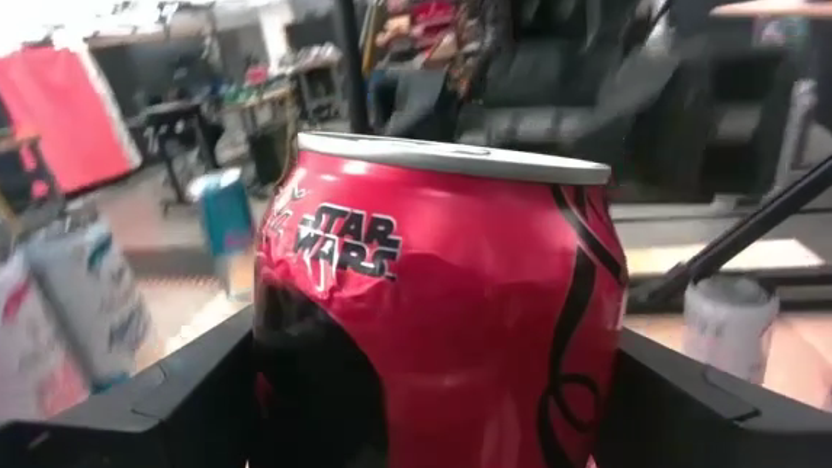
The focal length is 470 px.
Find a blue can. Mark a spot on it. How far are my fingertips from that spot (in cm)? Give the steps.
Where the fingertips would meet: at (415, 325), depth ≈ 11.0 cm
Blue can: at (217, 189), depth ≈ 43.7 cm
Forward = object depth − fingertip depth = 43.7 − 11.0 = 32.7 cm
Right of the fingertips ≈ -15.4 cm
Down from the fingertips ≈ -6.8 cm
Straight-line distance = √(forward² + right² + down²) = √(32.7² + (-15.4)² + (-6.8)²) = 36.8 cm
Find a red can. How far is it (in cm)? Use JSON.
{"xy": [440, 288], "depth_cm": 6.3}
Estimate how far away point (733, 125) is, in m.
0.18
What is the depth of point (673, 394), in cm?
6.8
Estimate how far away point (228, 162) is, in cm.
464.3
